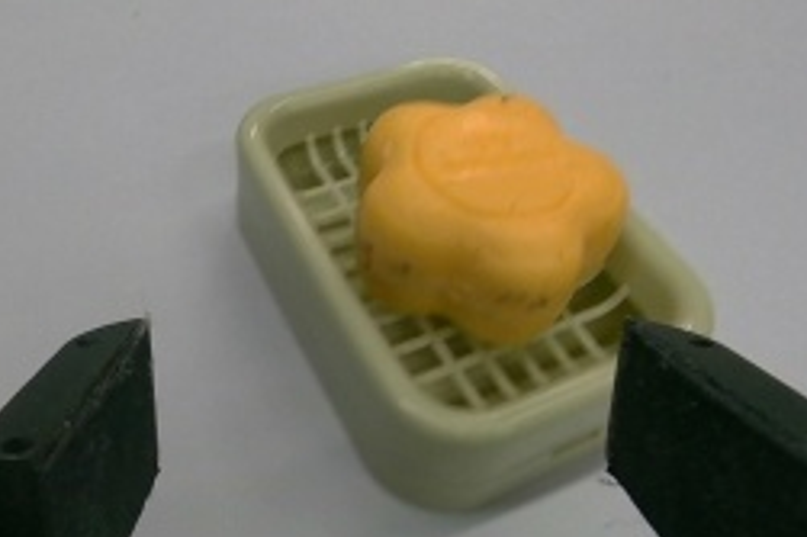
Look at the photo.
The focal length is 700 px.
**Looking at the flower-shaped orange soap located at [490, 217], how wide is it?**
6.1 cm

